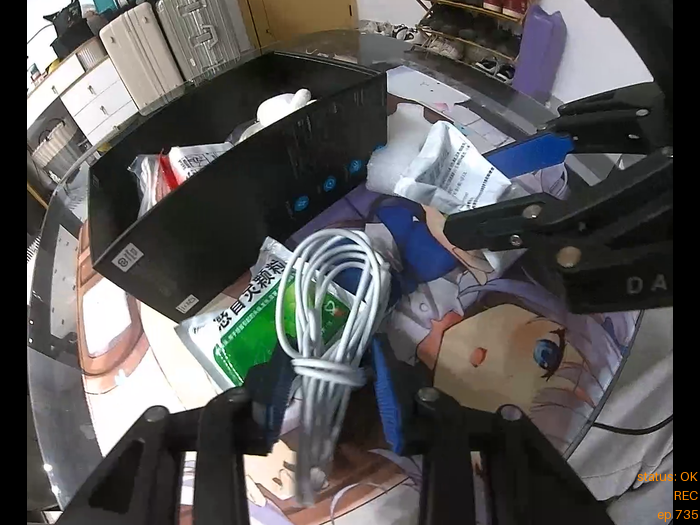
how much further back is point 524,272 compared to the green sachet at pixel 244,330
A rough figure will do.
1 inch
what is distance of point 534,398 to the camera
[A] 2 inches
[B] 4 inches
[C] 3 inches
B
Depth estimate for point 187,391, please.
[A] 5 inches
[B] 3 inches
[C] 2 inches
A
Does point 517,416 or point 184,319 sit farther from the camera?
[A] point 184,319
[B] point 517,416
A
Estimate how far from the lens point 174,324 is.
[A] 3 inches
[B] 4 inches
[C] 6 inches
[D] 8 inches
C
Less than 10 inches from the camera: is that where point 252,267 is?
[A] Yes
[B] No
A
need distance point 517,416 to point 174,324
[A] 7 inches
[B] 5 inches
A
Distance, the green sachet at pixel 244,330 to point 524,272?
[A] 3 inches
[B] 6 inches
B
